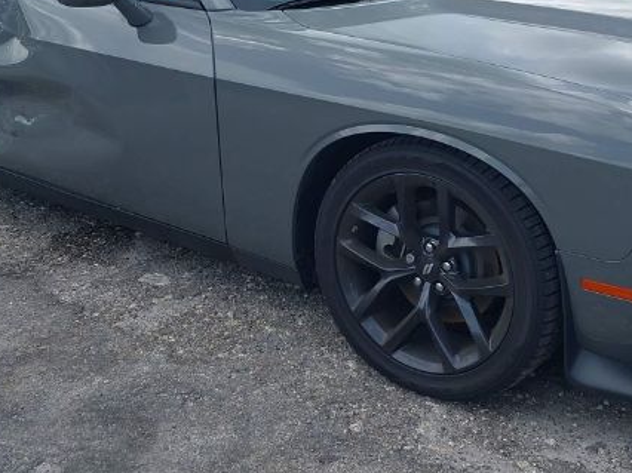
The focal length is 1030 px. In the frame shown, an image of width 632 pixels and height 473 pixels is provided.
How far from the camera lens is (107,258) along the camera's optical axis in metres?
4.02

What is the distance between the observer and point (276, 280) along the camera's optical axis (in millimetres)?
3682

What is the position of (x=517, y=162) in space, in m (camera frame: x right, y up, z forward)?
(0.50, 0.18, 2.56)

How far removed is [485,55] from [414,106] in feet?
0.79

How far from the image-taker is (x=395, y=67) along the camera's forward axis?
280 cm

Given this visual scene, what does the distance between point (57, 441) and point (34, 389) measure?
12.2 inches

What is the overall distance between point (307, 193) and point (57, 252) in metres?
1.41

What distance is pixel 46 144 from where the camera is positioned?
146 inches

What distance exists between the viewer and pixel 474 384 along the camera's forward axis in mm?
2872

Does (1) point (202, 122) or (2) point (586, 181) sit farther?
(1) point (202, 122)

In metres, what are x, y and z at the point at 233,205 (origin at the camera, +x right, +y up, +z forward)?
(-0.26, 0.10, 3.24)

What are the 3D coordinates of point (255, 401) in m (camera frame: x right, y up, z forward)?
(-0.17, -0.47, 3.04)

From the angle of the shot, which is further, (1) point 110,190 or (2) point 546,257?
(1) point 110,190

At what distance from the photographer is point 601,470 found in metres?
2.70

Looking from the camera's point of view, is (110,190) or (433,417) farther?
(110,190)

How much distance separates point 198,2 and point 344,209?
851mm

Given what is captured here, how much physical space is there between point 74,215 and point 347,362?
1745 millimetres

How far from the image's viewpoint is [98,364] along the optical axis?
3.25 m

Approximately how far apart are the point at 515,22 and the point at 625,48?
366mm

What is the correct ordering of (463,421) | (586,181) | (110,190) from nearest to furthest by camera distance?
(586,181)
(463,421)
(110,190)

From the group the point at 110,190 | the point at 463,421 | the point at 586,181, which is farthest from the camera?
the point at 110,190

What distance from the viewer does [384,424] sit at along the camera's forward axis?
290 cm

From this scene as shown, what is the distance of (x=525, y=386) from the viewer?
3.09 m
